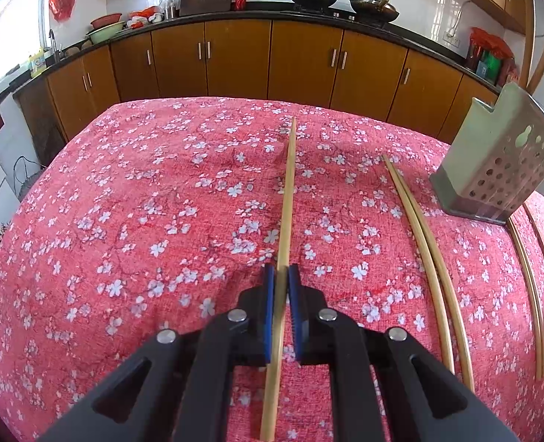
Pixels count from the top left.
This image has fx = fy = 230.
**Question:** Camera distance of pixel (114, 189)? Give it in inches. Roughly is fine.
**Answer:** About 6in.

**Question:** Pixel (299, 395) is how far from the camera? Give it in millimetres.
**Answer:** About 88mm.

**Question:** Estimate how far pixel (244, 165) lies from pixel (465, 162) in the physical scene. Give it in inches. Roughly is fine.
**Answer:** About 8in.

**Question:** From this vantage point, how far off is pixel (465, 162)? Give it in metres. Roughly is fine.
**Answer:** About 0.14m.

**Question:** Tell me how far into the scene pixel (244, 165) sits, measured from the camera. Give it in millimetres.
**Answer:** About 186mm.

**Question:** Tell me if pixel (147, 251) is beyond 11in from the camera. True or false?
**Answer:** False.

